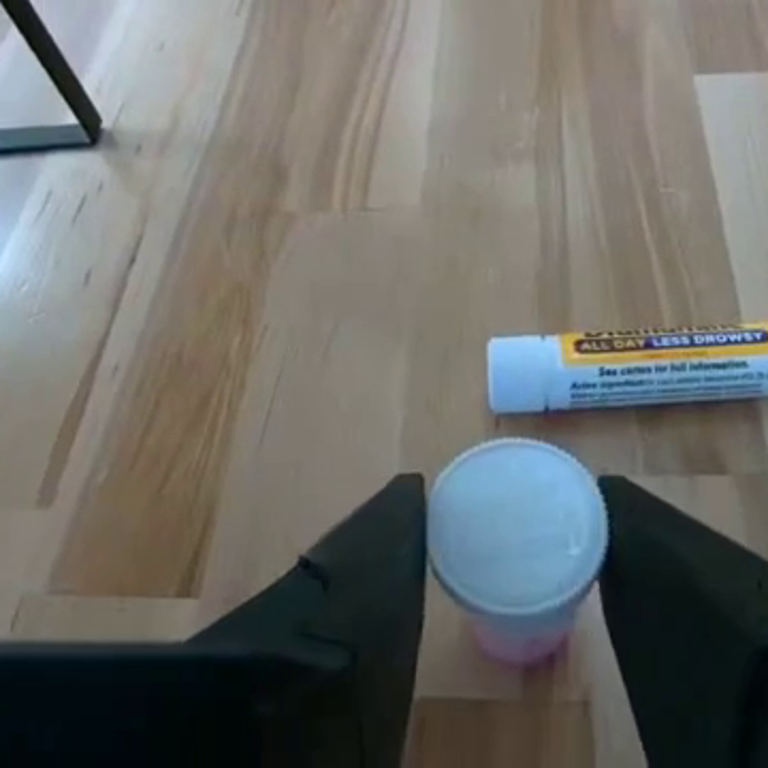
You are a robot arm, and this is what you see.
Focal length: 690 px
Tell me the distance from the viewpoint to the upright pink vial @ <513, 553>.

That's 9.4 cm.

gripper aperture needed for the upright pink vial @ <513, 553>?

That'd be about 2.5 cm.

